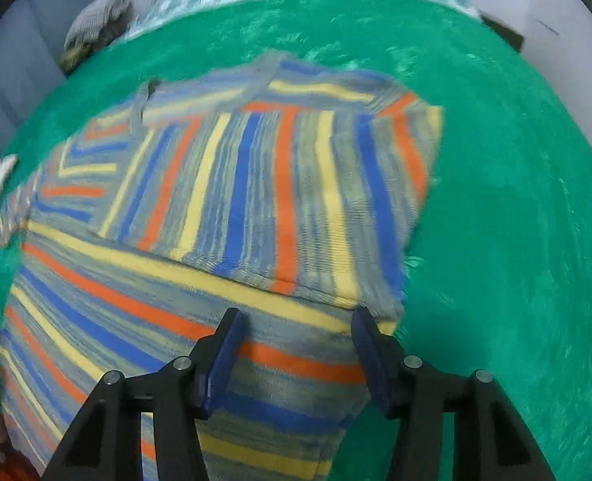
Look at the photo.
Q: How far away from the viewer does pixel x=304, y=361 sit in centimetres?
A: 11.3 cm
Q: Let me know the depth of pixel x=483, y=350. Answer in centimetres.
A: 10.9 cm
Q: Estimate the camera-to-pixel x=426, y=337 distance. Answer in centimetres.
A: 11.6 cm
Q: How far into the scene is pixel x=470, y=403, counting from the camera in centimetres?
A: 5.4 cm
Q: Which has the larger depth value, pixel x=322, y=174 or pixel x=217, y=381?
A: pixel x=322, y=174
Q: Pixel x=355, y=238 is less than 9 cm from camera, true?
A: no
